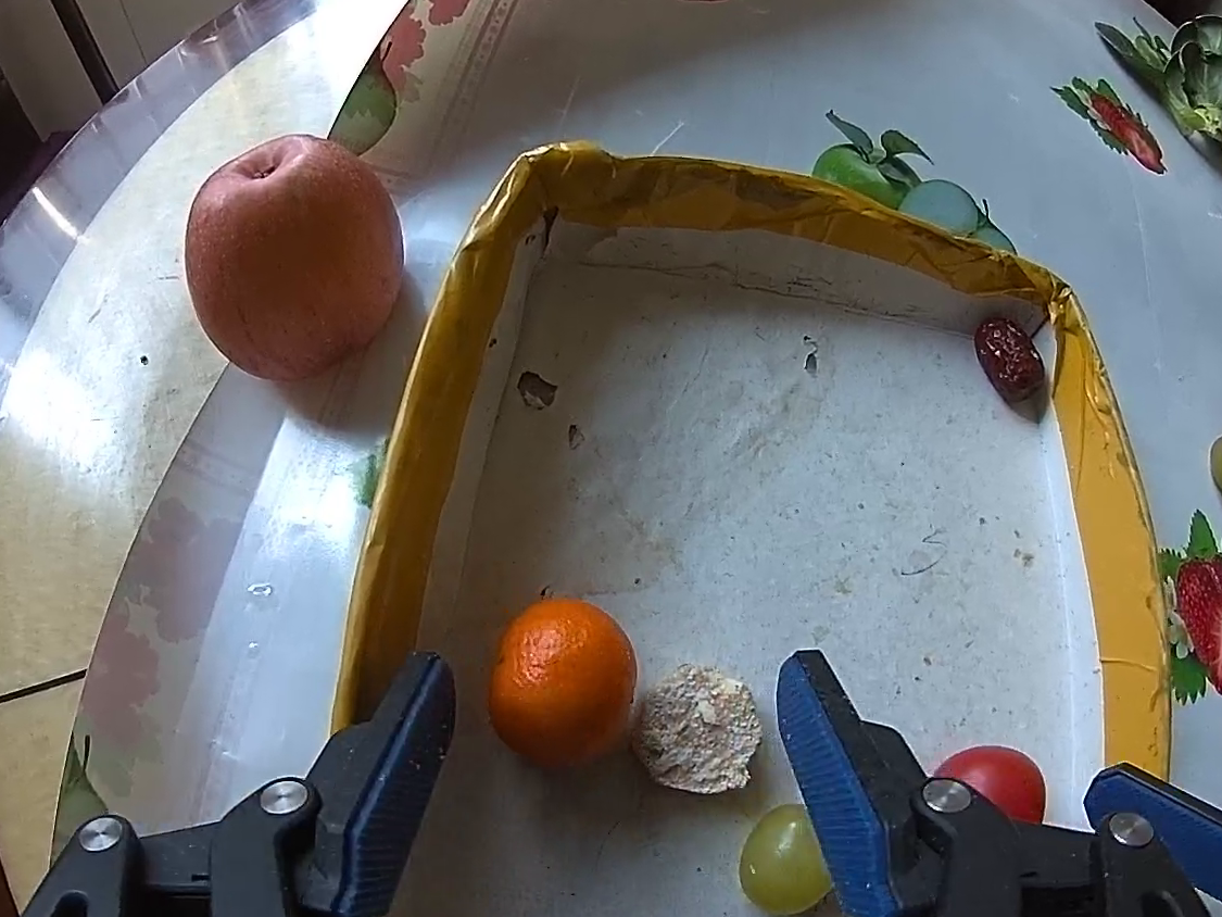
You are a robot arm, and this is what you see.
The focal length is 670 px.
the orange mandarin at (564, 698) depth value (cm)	12.8
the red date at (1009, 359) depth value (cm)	19.0
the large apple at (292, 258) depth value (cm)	15.5
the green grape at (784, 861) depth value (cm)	12.6
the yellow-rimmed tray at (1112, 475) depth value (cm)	15.8
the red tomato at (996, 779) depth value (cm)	13.0
